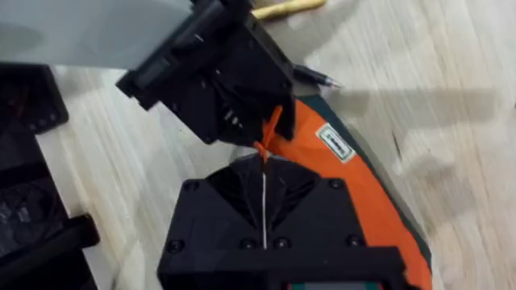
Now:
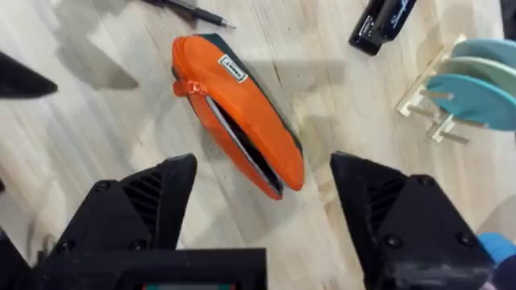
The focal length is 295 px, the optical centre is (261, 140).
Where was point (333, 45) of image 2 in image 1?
[488, 110]
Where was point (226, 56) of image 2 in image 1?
[327, 126]
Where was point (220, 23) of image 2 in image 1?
[324, 82]
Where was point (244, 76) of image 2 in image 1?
[350, 152]
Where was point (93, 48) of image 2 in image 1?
hidden
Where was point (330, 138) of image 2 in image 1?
[476, 241]
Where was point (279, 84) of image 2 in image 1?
[398, 160]
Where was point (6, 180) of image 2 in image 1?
[101, 230]
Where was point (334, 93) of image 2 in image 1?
[487, 178]
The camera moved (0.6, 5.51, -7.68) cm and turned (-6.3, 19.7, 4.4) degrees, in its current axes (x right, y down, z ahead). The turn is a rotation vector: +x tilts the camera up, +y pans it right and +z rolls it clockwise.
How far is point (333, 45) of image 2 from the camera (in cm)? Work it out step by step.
Match in image 1: (488, 110)
Lens distortion: small
With the camera's turn undone = (488, 110) rotated by (6.3, -19.7, -4.4) degrees = (355, 73)
Disparity in y = 73 - 45 = 28 px
Pixels from centre = 73 - 140 = -67 px
Depth = (focal length * move down - pixels from centre * move ahead) / disparity = (295 * 5.51 - (-67) * (-7.68)) / 28 = (1625.45 - 514.56) / 28 = 1110.89 / 28 = 39.7 cm
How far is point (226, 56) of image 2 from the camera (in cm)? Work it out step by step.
Match in image 1: (327, 126)
Lens distortion: small
With the camera's turn undone = (327, 126) rotated by (6.3, -19.7, -4.4) degrees = (222, 92)
Disparity in y = 92 - 56 = 36 px
Pixels from centre = 92 - 140 = -48 px
Depth = (focal length * move down - pixels from centre * move ahead) / disparity = (295 * 5.51 - (-48) * (-7.68)) / 36 = (1625.45 - 368.64) / 36 = 1256.81 / 36 = 34.9 cm
